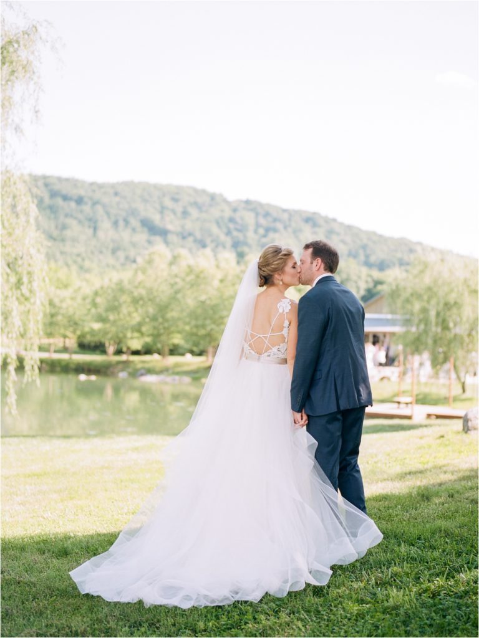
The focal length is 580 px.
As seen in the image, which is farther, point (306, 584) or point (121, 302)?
point (121, 302)

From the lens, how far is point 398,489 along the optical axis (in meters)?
5.74

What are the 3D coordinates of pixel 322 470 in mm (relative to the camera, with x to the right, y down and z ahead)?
(584, 1065, 4035)

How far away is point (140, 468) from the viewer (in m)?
8.20

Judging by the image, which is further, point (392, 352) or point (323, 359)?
point (392, 352)

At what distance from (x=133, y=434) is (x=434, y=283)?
1406 centimetres

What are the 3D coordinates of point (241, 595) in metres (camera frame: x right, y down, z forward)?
(0.01, 1.65, 3.43)

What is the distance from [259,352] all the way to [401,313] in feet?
72.2

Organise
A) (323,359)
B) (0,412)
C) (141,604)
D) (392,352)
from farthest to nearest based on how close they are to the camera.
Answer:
(392,352), (0,412), (323,359), (141,604)

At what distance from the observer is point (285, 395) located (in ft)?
13.9

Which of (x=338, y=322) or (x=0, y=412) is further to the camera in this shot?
(x=0, y=412)

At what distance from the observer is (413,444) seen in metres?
8.77

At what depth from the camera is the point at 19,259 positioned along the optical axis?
920 centimetres

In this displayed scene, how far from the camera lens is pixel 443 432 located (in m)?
9.57

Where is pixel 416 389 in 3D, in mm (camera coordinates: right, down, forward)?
(7996, 3162, 25922)

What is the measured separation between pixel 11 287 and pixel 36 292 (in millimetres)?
423

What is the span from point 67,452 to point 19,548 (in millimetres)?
6129

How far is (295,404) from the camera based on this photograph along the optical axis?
159 inches

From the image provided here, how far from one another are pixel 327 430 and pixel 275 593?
1.13m

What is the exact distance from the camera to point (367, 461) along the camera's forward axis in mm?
7805

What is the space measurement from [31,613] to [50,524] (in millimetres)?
1926

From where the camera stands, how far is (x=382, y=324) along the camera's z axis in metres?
51.0

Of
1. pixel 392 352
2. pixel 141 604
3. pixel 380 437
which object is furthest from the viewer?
pixel 392 352
